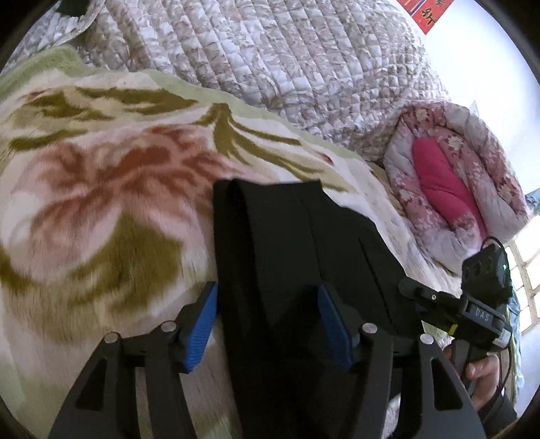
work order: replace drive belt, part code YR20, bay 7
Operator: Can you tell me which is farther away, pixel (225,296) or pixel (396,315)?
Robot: pixel (396,315)
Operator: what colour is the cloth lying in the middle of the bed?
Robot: the cloth is black.
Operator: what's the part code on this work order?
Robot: YR20
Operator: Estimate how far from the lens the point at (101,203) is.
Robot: 11.3 centimetres
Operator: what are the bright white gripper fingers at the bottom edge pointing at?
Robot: the gripper parts there are black, not white.
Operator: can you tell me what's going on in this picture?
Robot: a black piece of cloth is lying on a bed with patterned, rumpled bedding, with black gripper parts showing at the bottom and right edges.
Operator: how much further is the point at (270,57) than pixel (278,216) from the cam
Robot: 17.0 centimetres
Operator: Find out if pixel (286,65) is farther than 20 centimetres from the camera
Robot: yes
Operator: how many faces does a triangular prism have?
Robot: a triangular prism has five faces.
